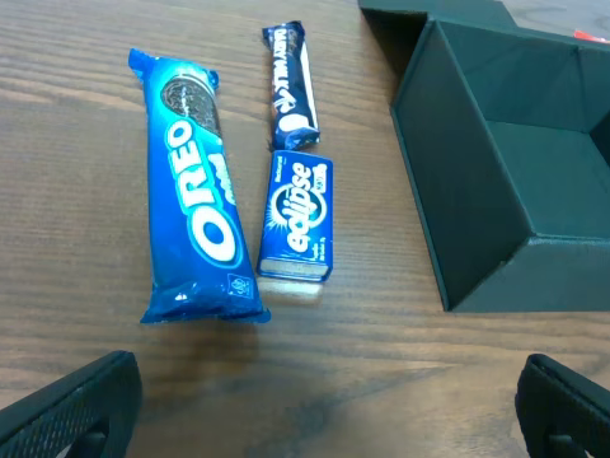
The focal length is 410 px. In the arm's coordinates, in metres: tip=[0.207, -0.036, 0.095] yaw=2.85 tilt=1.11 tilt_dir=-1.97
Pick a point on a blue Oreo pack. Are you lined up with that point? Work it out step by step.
Blue Oreo pack: at (205, 286)
Spot straight below the gripper: (268, 451)
Error right in the picture: about -0.037 m
Error up in the picture: about 0.058 m
Picture right, in the arm's axes = (cos(yaw), sin(yaw)) = (cos(2.85), sin(2.85)) = (-0.958, 0.287)
Picture up, in the arm's axes = (-sin(yaw), cos(yaw)) = (-0.287, -0.958)
Move = error right * picture right + error up * picture up = -0.037 * (-0.958, 0.287) + 0.058 * (-0.287, -0.958) = (0.019, -0.066) m
New position = tip + move = (0.207, -0.036) + (0.019, -0.066) = (0.226, -0.102) m
Length of the move = sqrt(0.019^2 + (-0.066)^2) = 0.069 m
Lined up (within 0.02 m)? 0.069 >= 0.02, so no
